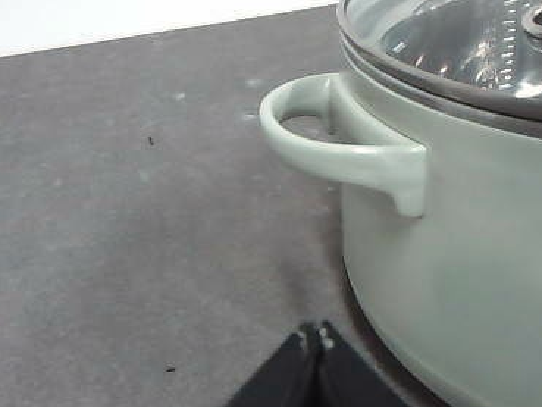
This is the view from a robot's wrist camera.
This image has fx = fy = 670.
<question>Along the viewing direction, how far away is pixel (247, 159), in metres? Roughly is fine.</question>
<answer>0.47 metres</answer>
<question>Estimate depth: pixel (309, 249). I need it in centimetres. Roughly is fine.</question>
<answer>37 centimetres</answer>
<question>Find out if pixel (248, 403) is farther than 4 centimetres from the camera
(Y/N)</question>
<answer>Y</answer>
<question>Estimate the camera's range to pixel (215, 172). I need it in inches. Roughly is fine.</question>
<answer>18 inches</answer>
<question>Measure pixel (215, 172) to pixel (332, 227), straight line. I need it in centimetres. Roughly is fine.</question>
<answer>11 centimetres</answer>
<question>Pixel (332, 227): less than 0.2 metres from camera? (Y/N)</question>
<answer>N</answer>
